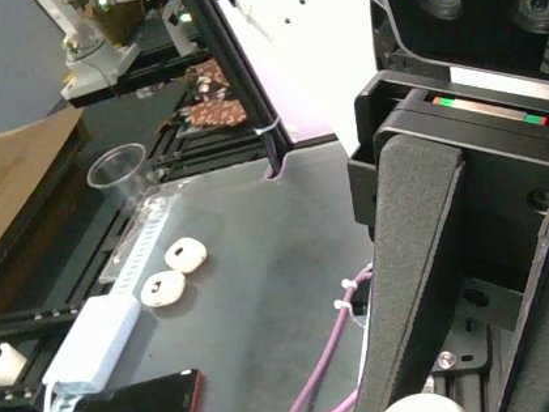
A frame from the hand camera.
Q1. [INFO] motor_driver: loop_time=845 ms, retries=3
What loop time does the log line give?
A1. 845 ms

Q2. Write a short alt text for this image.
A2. A cluttered grey robot workbench seen from beside a black gripper.

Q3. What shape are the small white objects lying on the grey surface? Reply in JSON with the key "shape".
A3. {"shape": "rounded square"}

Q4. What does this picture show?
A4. A black gripper is over a grey work surface holding two small white objects, a long white item, a clear plastic cup and some purple cable.

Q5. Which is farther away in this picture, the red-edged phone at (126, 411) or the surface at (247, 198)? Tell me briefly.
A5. The surface at (247, 198), I'd say.

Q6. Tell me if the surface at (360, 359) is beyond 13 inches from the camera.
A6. yes

